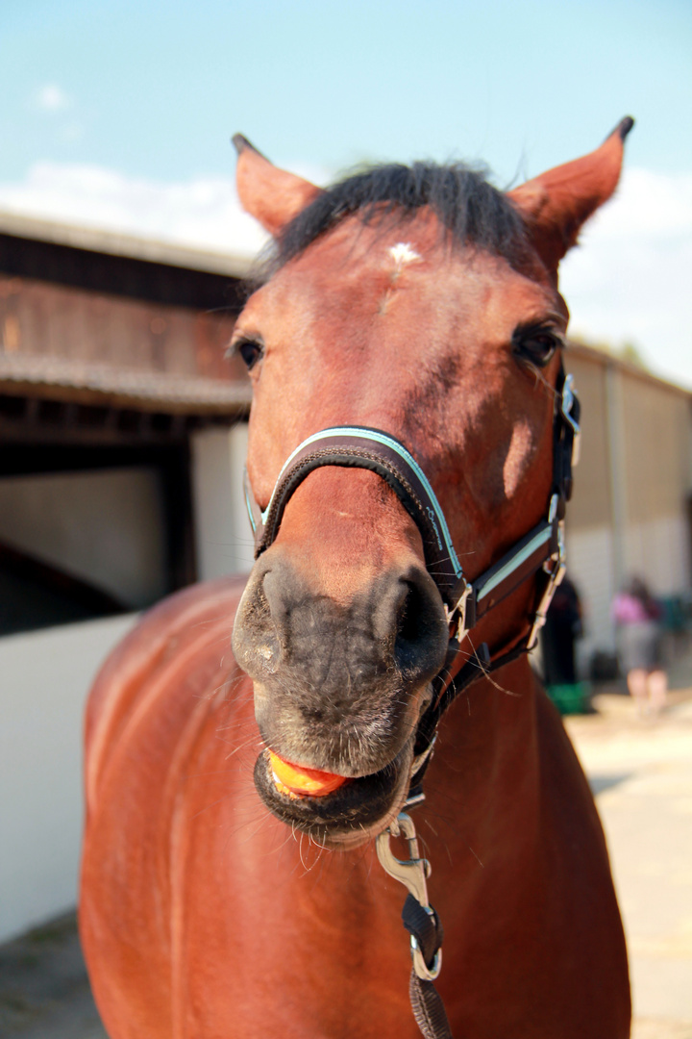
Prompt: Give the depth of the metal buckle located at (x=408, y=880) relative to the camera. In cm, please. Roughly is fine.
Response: Its depth is about 74 cm.

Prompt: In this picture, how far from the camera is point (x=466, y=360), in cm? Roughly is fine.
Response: Approximately 74 cm.

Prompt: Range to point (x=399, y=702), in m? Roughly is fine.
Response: That's 0.61 m.

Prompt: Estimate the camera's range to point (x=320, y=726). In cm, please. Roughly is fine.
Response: Depth: 61 cm.

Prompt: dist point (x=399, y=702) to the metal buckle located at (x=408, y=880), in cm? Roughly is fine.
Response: Close to 19 cm.

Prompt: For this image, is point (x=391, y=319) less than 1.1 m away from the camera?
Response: Yes.

